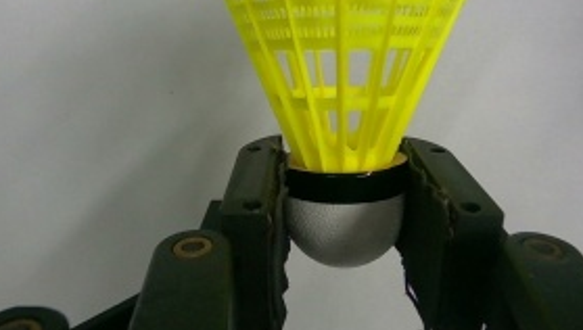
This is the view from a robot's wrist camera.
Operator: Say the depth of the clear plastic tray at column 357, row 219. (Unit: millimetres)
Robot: Not visible
Operator: How far away does the yellow shuttlecock at column 347, row 36 sit from the point where this was shot in millimetres?
Robot: Around 67 mm
